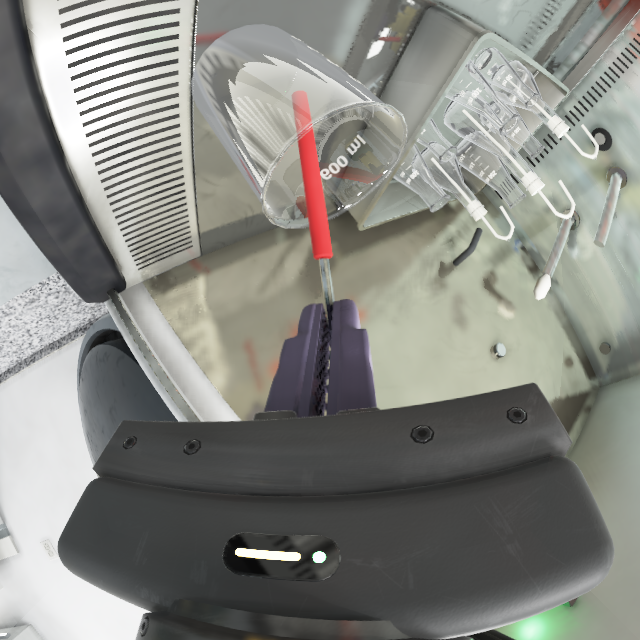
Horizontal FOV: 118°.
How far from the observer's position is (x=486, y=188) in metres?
0.60

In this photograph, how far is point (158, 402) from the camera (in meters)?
0.43

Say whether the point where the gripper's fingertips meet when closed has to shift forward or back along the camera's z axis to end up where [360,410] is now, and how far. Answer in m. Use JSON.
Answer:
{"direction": "back", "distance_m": 0.073}

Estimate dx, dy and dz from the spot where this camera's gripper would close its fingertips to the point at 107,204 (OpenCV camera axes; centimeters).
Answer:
(-18.8, -9.9, 5.8)

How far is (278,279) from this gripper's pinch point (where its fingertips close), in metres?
0.25

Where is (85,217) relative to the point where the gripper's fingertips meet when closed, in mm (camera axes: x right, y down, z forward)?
(-190, -80, 34)

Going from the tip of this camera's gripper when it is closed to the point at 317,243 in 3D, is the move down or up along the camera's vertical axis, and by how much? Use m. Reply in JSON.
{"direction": "up", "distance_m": 0.037}

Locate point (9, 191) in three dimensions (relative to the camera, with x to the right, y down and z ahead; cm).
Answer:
(-20.5, -8.5, 11.8)

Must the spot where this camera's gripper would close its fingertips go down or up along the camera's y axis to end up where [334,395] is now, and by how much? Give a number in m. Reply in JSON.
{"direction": "down", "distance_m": 0.023}

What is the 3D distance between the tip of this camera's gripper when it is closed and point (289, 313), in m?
0.23

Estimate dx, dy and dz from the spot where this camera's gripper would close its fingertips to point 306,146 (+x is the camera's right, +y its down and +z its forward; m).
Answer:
(-0.013, -0.094, -0.002)

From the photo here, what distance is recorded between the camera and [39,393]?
49.48 inches

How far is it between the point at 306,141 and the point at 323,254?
2.62 inches

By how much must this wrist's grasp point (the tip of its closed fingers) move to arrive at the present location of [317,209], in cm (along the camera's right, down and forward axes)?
(-0.7, -5.5, -0.3)

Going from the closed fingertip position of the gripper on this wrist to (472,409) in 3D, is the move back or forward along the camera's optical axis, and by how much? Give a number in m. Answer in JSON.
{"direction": "back", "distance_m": 0.095}

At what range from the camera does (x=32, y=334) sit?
3.902 ft

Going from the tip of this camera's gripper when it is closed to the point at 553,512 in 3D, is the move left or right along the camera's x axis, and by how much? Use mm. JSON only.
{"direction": "right", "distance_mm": 31}

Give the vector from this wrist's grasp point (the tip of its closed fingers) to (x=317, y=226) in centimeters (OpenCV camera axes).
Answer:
(-0.7, -4.6, -0.3)
